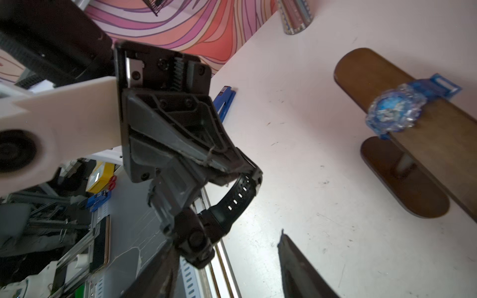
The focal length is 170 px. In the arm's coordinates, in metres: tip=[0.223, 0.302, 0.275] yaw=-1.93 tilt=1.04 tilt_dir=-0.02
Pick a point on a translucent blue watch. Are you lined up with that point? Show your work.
Translucent blue watch: at (395, 109)
Where the gripper would land if lowered vertically: (303, 244)
Offset right in the picture ≈ 0.129 m
Offset up in the picture ≈ 0.109 m
Picture right, in the arm's axes = (cos(yaw), sin(yaw)) = (cos(-1.93), sin(-1.93)) = (-0.352, -0.936)
Picture up, in the arm's axes = (-sin(yaw), cos(yaw)) = (0.936, -0.352)
Move = offset right · picture right + offset up · picture up = 0.129 · (-0.352, -0.936) + 0.109 · (0.936, -0.352) = (0.057, -0.159) m
Goal = tip + move = (0.223, 0.302) + (0.057, -0.159) = (0.280, 0.143) m
Distance to move = √(0.057² + (-0.159)²) = 0.169 m
Lined up (within 0.02 m)? 0.169 ≥ 0.02, so no
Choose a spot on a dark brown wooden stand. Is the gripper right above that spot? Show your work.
Dark brown wooden stand: at (424, 165)
Where the gripper would land if lowered vertically: (303, 244)
Offset right in the picture ≈ 0.136 m
Offset up in the picture ≈ 0.060 m
Picture right, in the arm's axes = (cos(yaw), sin(yaw)) = (cos(-1.93), sin(-1.93)) = (-0.352, -0.936)
Picture up, in the arm's axes = (-sin(yaw), cos(yaw)) = (0.936, -0.352)
Move = offset right · picture right + offset up · picture up = 0.136 · (-0.352, -0.936) + 0.060 · (0.936, -0.352) = (0.008, -0.148) m
Goal = tip + move = (0.223, 0.302) + (0.008, -0.148) = (0.231, 0.154) m
Distance to move = √(0.008² + (-0.148)²) = 0.148 m
Lined up (within 0.02 m)? 0.148 ≥ 0.02, so no
